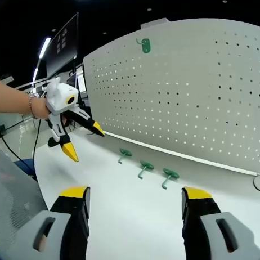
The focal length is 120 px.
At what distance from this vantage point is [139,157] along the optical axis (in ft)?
1.15

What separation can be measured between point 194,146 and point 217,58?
22.8 cm

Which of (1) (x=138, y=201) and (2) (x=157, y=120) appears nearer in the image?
(1) (x=138, y=201)

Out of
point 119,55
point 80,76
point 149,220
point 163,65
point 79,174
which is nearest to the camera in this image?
point 149,220

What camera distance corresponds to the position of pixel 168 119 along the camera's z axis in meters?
0.31

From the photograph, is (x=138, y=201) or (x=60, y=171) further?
(x=60, y=171)

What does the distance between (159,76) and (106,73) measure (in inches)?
8.49

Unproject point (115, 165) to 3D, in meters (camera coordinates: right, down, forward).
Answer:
(-0.041, 0.101, 0.326)

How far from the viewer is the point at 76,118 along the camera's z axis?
1.035 feet

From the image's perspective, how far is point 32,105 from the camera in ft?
0.81

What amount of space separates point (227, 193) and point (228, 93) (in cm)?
21.9

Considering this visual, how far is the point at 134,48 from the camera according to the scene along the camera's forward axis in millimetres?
286

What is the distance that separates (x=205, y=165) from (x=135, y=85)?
306mm

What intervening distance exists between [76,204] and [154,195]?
0.19 metres

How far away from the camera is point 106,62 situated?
378 mm

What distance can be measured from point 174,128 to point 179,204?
0.20m

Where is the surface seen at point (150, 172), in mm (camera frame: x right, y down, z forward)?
(52, 108, 285)

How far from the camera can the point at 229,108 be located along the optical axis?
191 millimetres

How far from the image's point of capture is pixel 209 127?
0.785 feet

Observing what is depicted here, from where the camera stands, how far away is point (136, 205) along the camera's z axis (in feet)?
0.66

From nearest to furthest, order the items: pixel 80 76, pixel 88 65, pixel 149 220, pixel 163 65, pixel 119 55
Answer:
pixel 149 220 → pixel 163 65 → pixel 119 55 → pixel 88 65 → pixel 80 76

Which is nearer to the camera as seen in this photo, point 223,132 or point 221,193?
point 221,193

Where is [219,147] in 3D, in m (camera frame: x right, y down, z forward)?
(0.223, 0.042, 0.234)
